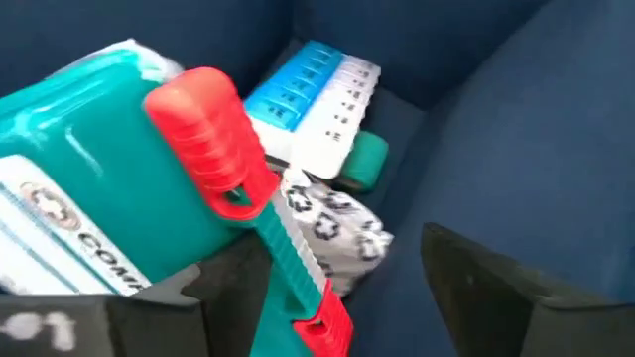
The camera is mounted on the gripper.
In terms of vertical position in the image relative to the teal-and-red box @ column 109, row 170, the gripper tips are further down.
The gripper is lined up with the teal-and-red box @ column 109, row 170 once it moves 5.7 cm to the left and 3.3 cm up.
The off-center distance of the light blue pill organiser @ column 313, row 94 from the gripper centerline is 1.7 cm to the left.
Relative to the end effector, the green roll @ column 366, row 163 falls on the right.
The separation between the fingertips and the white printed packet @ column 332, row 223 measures 14.1 cm.
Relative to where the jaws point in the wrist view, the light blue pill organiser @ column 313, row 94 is 3.1 cm up.
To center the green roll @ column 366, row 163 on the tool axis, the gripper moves 3.5 cm to the right and 3.6 cm down.
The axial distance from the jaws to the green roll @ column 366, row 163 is 20.9 cm.
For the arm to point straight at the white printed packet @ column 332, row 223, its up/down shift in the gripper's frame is 6.0 cm down.
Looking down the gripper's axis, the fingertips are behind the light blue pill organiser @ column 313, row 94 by 19.2 cm.
